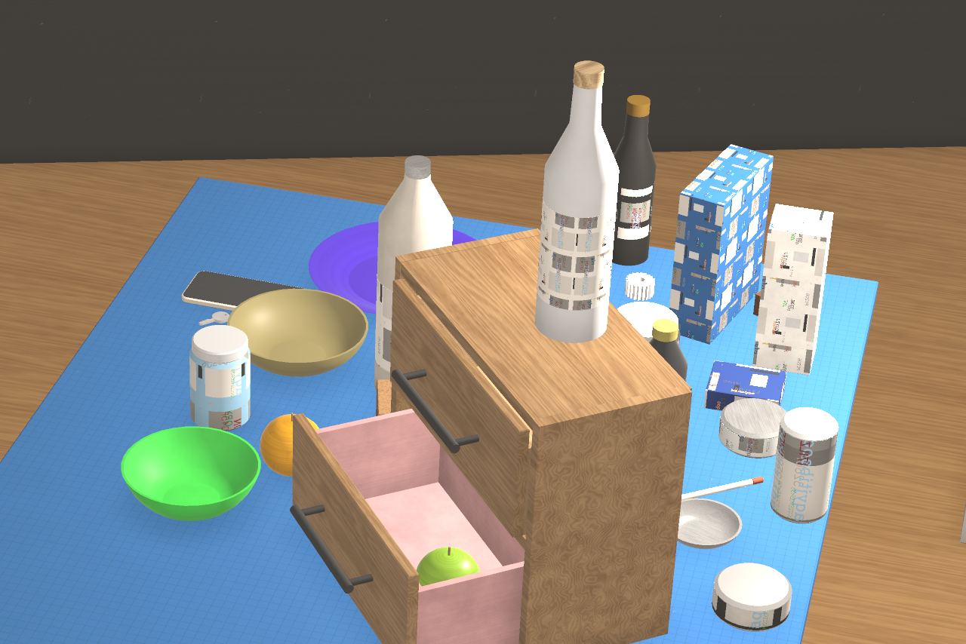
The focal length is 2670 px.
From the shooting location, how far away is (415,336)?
288.3cm

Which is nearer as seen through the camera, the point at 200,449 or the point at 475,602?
the point at 475,602

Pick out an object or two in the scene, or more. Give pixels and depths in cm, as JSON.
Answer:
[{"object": "pen", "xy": [722, 488], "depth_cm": 310.7}, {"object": "gear", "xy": [639, 286], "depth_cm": 346.2}]

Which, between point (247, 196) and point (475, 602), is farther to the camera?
point (247, 196)

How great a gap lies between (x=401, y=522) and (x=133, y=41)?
2.675 metres

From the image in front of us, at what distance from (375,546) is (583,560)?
217 millimetres

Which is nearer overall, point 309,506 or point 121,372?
point 309,506

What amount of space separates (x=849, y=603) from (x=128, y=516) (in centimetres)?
174.9

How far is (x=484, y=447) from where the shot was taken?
2.761 m

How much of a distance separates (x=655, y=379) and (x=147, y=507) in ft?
2.137

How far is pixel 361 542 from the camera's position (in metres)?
2.818

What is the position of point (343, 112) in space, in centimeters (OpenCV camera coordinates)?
(-29.3, -44.1, 562.1)

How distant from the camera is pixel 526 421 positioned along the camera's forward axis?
8.791 ft

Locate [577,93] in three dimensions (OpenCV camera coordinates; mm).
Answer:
(95, -228, 2667)

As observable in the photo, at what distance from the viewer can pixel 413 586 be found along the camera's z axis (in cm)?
271.4

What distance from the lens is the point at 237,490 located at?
3.049 metres

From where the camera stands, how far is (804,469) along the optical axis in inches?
118.89

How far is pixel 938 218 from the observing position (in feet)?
18.256
